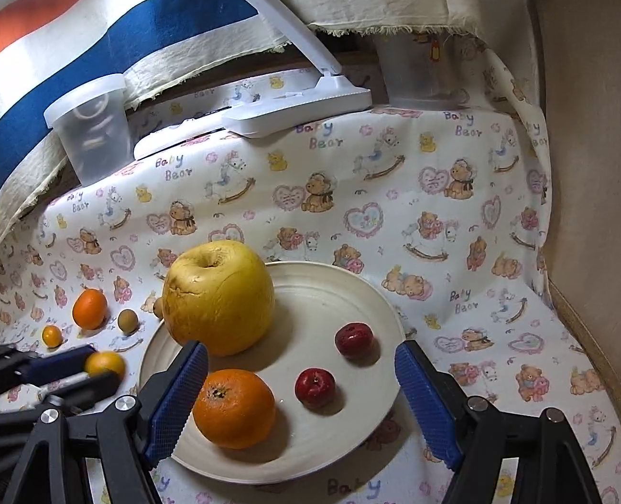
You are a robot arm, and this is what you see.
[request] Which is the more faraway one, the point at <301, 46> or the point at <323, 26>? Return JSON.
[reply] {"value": "point at <301, 46>"}
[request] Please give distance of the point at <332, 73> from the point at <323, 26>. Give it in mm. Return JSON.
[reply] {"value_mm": 55}
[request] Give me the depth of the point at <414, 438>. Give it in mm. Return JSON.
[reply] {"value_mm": 140}
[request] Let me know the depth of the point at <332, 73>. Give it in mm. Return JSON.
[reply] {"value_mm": 245}
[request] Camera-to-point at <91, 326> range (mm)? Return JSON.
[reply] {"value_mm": 254}
